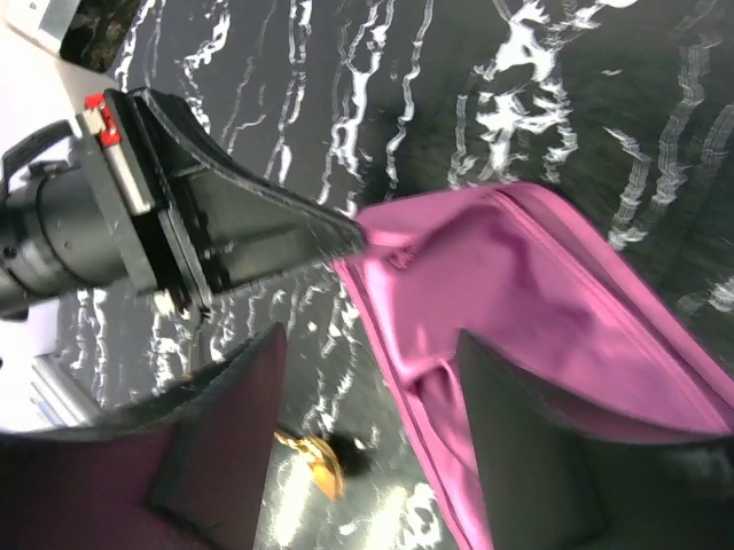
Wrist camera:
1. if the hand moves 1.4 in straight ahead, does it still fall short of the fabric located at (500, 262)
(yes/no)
yes
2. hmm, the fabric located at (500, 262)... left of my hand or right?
right
